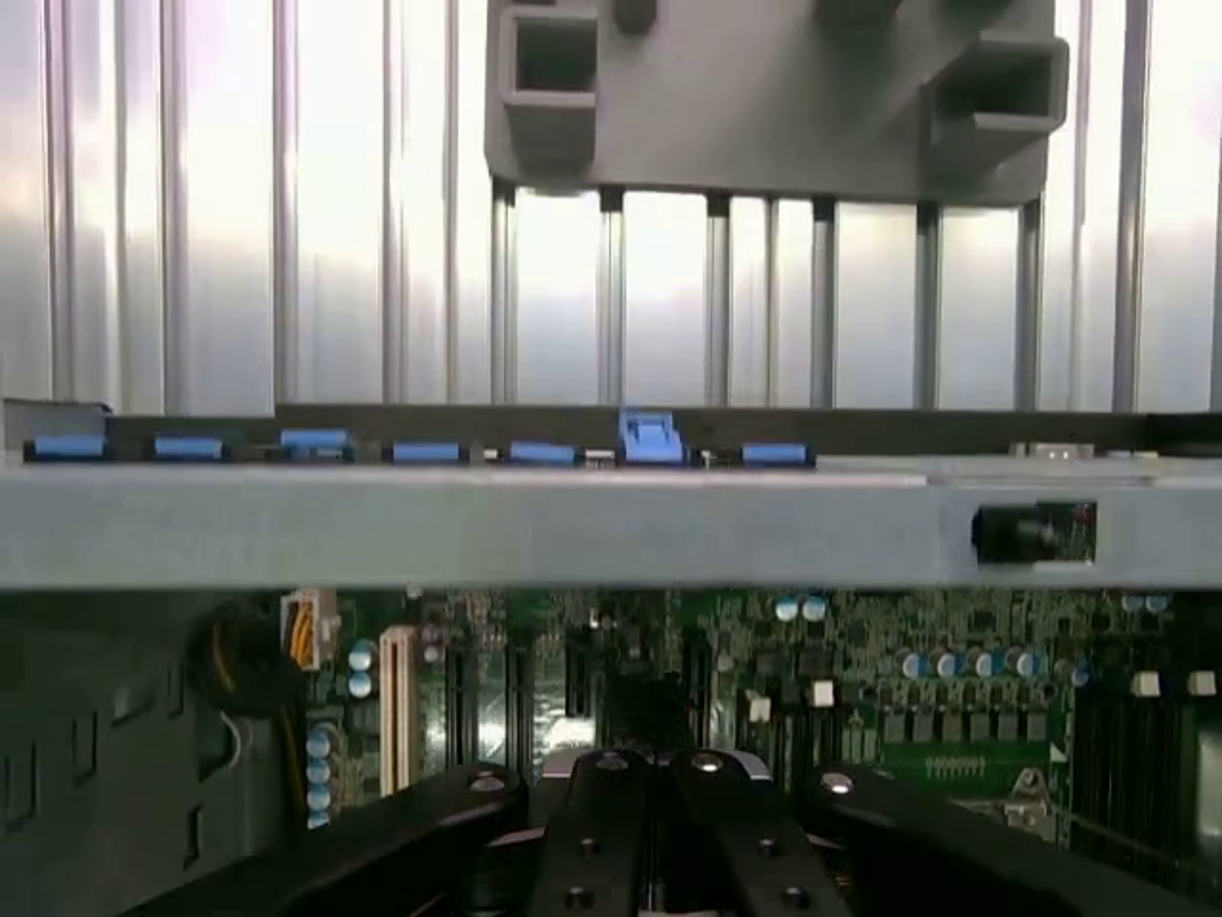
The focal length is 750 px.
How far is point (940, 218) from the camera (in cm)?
28.1
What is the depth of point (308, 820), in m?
0.255
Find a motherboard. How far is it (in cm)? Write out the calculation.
Pixel: (948, 688)
Edge pixels: (308, 701), (1073, 718)
Apparent span = sqrt((1073 - 308)^2 + (718 - 701)^2) = 765 px
Real span ≈ 27.2 cm
Depth = focal length * real span / apparent span = 750 * 27.2 / 765 = 26.7 cm
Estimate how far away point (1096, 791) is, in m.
0.269
